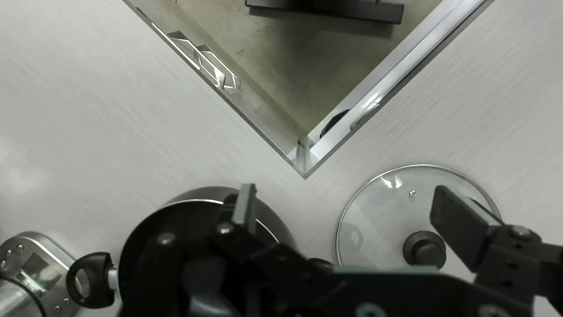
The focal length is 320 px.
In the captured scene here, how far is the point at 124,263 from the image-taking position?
44.4 centimetres

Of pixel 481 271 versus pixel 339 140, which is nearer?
pixel 481 271

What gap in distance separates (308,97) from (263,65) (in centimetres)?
24.9

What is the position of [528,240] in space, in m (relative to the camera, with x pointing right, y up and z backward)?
(0.085, -0.028, -0.111)

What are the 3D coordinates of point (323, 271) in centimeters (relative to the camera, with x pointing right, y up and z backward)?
(1.2, -3.1, -8.8)

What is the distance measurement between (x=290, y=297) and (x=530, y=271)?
0.067 metres

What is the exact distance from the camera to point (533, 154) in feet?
1.554

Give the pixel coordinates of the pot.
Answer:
[152,237]

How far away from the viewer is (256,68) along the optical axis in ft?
4.788

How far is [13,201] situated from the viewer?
0.558 m

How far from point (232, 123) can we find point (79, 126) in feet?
0.819

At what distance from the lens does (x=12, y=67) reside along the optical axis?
51.2 cm

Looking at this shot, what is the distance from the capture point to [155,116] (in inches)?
19.97

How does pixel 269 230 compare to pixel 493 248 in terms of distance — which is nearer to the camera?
pixel 493 248

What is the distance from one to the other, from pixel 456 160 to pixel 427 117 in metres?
0.080

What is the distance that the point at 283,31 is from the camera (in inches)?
55.82

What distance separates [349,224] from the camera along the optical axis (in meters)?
0.515

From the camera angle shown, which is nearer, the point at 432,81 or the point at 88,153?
the point at 432,81
